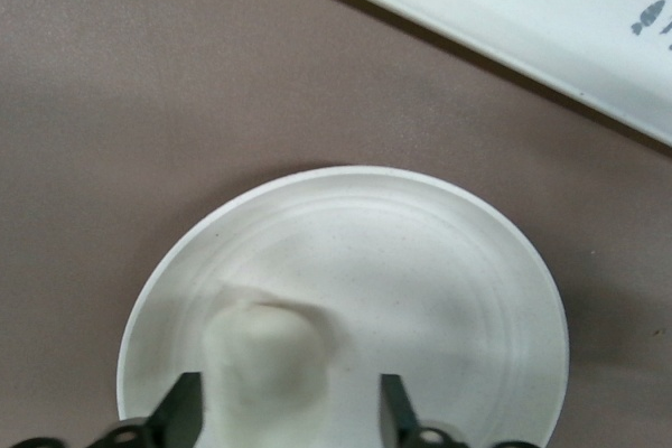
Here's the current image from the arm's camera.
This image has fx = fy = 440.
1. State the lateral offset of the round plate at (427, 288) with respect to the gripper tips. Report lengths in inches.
Just about 2.4 inches to the right.
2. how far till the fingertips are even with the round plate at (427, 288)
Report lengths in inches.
1.5 inches from the fingertips.
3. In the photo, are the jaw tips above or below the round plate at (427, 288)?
The jaw tips appear below the round plate at (427, 288) in the photo.
